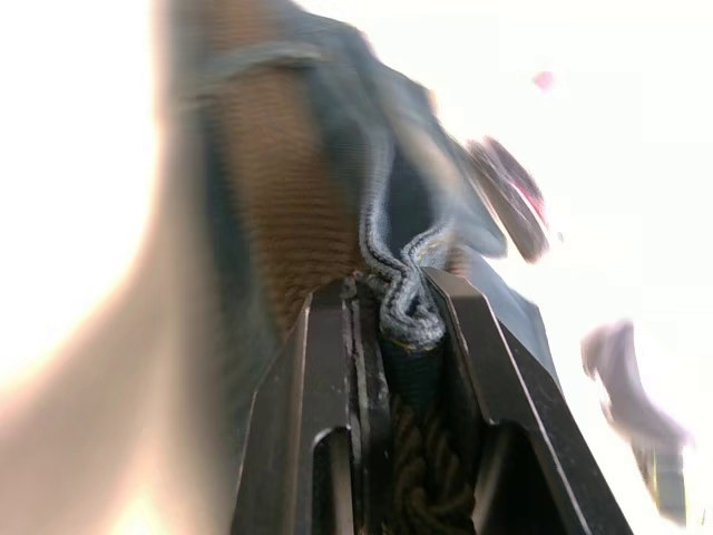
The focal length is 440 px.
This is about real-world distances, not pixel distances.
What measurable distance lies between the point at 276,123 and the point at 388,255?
3.57 inches

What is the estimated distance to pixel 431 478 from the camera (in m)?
0.07

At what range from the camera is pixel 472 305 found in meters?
0.07

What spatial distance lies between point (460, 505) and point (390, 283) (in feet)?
0.12

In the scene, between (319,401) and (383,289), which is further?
(383,289)

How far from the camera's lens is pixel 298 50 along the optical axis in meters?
0.18

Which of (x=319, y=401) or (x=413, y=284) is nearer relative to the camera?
(x=319, y=401)

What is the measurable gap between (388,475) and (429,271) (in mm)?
37

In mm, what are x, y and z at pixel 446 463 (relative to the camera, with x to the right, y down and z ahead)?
(13, 29, 64)

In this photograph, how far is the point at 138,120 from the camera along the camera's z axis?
0.552 ft

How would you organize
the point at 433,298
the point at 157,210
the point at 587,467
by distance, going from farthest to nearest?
1. the point at 157,210
2. the point at 433,298
3. the point at 587,467

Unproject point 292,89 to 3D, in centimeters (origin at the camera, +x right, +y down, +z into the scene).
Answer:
(-2.4, -6.8, 16.7)

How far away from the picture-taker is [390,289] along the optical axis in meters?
0.08

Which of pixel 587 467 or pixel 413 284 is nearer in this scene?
pixel 587 467

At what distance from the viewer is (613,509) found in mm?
50

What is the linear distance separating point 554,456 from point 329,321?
0.121 ft

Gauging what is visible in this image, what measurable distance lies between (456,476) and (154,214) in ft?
0.42

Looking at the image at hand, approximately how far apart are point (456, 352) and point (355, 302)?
0.02 metres

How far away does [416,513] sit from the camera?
0.06 metres

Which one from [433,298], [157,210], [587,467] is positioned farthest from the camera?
[157,210]

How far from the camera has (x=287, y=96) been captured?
0.541 feet

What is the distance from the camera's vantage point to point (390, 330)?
69mm

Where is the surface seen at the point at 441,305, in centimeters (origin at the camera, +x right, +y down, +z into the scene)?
(1.5, 0.7, 7.4)
